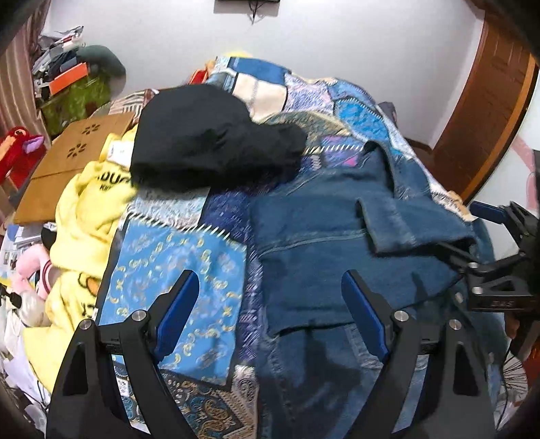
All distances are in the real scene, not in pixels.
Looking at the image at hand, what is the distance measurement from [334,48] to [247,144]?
4.621 feet

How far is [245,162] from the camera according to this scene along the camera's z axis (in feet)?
1.000

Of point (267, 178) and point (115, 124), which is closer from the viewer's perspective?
point (267, 178)

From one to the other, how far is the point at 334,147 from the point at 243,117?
186 millimetres

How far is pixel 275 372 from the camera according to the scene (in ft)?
0.514

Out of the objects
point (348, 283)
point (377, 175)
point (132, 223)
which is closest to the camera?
point (348, 283)

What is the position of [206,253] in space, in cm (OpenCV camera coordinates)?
(-8.1, 4.4, 26.0)

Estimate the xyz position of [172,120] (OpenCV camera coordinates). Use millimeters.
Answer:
(-161, -163, 291)

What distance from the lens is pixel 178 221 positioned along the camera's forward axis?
288 mm

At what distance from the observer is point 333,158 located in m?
0.363

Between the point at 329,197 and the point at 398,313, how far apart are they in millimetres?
234

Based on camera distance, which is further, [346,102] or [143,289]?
[346,102]

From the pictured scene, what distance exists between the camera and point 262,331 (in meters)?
0.201

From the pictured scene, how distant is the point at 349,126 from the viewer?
44.1 cm

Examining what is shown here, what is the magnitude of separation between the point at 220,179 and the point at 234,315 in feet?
0.682

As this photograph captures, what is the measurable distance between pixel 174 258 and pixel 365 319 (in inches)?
8.99

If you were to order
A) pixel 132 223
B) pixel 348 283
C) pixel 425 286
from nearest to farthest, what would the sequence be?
pixel 348 283 → pixel 425 286 → pixel 132 223

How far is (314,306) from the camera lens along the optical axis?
7.41 inches

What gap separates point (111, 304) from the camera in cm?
19.1

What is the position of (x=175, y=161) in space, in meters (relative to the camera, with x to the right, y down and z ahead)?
(-0.134, -0.082, 0.269)

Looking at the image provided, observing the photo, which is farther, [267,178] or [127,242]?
[267,178]

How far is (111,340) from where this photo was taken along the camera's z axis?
0.173ft

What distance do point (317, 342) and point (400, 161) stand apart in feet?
1.167
